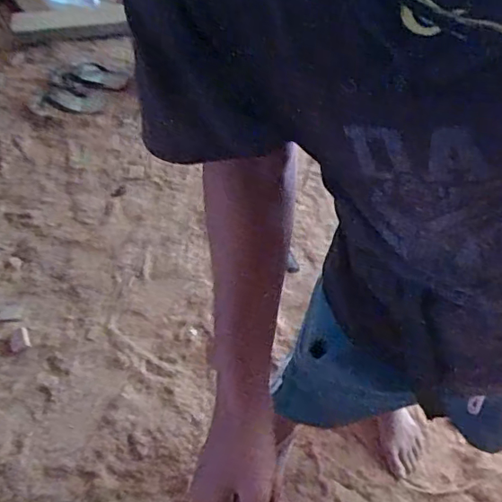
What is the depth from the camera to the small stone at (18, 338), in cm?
130.4
